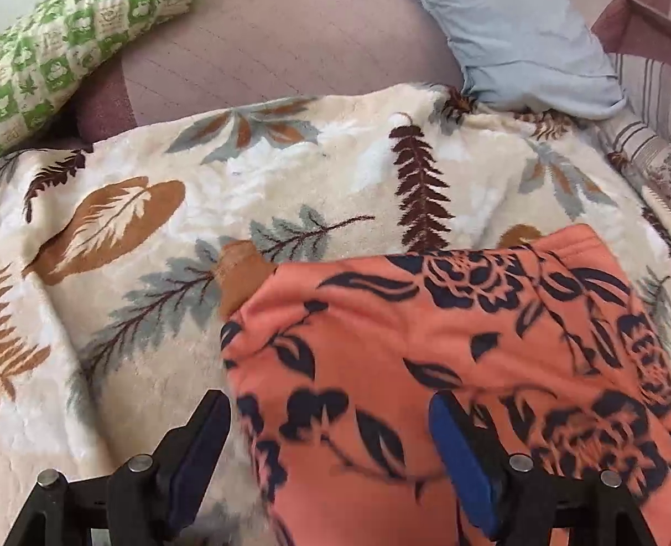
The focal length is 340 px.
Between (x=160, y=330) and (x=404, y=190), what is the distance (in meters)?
0.213

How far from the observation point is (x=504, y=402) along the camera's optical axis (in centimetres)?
12.5

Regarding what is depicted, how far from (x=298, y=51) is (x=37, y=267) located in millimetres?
375

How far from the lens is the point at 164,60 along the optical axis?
31.6cm

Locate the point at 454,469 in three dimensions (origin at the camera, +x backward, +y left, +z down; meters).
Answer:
(-0.080, -0.034, 0.054)

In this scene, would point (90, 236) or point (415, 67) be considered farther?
point (415, 67)

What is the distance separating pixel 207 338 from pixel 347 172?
173 mm

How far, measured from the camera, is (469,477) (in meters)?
0.071

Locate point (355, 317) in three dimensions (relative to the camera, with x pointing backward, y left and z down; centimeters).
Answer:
(-15.1, -0.9, 2.0)

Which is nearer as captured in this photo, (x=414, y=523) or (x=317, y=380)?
(x=414, y=523)

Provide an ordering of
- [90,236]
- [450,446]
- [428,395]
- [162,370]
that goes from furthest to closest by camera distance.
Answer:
[90,236] → [162,370] → [428,395] → [450,446]

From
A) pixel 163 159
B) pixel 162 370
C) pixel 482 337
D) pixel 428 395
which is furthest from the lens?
pixel 163 159

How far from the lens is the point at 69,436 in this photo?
12.3 cm

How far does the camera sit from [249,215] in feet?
0.811

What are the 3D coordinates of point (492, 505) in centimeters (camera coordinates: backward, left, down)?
(-5.8, -3.7, 5.2)

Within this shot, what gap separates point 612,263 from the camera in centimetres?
16.4

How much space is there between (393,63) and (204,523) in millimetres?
510

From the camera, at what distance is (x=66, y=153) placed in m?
0.291

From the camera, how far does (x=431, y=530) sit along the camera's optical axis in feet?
0.281

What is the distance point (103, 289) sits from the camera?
20.0cm

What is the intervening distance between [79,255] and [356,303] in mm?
224

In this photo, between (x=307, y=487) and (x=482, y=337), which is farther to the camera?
(x=482, y=337)
